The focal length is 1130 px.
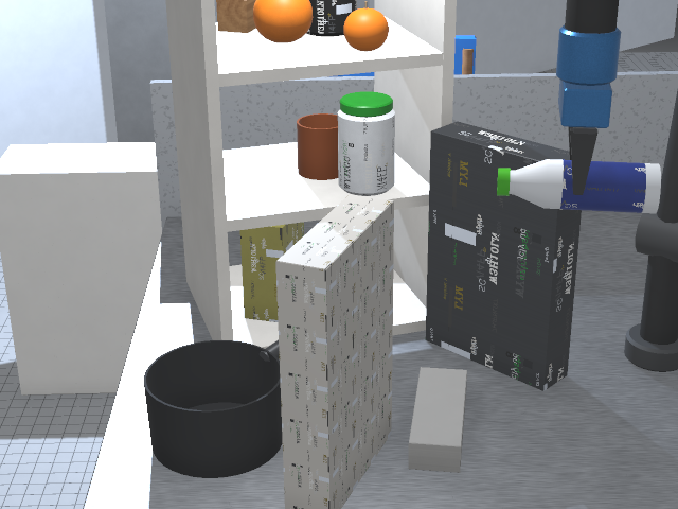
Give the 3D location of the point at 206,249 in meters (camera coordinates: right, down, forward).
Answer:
(-0.188, -0.007, 1.602)

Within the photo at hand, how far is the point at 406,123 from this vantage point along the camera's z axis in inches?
66.15

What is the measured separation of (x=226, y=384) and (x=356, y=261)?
14.09 inches

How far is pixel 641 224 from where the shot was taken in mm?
1509

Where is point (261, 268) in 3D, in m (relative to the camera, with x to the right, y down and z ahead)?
(-0.113, 0.021, 1.638)

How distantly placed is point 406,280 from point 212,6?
582mm

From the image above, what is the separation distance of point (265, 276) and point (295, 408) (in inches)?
17.58

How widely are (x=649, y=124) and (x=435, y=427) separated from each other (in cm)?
90.6

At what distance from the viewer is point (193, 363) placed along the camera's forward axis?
146.2cm

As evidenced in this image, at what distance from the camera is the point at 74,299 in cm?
285.6

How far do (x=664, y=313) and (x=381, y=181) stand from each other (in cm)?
42.6

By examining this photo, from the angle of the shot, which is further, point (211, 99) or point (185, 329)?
point (185, 329)

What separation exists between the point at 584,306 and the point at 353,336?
0.617 metres

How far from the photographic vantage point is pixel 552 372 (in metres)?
1.521

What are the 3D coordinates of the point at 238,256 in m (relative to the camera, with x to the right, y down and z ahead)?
(-0.170, 0.003, 1.922)

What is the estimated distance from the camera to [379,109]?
1.532 metres

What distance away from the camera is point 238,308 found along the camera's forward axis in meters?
1.712

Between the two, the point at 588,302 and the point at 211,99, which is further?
the point at 588,302

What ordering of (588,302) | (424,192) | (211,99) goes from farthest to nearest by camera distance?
(588,302) → (424,192) → (211,99)

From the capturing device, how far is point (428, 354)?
5.288 ft

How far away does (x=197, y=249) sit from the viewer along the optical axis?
5.501 feet

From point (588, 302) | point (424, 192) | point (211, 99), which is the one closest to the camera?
point (211, 99)

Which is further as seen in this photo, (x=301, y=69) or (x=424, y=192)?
(x=424, y=192)
